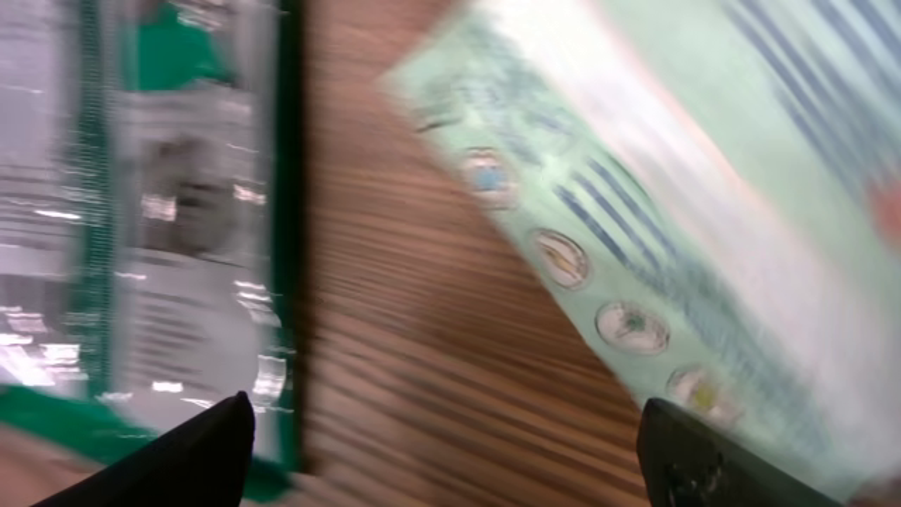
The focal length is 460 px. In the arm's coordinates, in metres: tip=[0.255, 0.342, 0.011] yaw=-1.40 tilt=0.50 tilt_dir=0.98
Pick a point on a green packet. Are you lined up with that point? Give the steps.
Green packet: at (734, 318)
Going straight down, the gripper lands at: (478, 382)
Offset right in the image ≈ 0.055 m
Offset up in the image ≈ 0.022 m
Image right, in the arm's axes = (cos(yaw), sin(yaw)) = (cos(-1.40), sin(-1.40)) = (0.170, -0.985)
Image up, in the arm's axes = (-sin(yaw), cos(yaw)) = (0.985, 0.170)
Move = offset right * image right + offset up * image up = 0.055 * (0.170, -0.985) + 0.022 * (0.985, 0.170) = (0.031, -0.050) m
Goal = tip + move = (0.255, 0.342) + (0.031, -0.050) = (0.286, 0.292) m
Length of the move = sqrt(0.031^2 + (-0.050)^2) = 0.059 m
Lined up (within 0.02 m)? 0.059 >= 0.02, so no
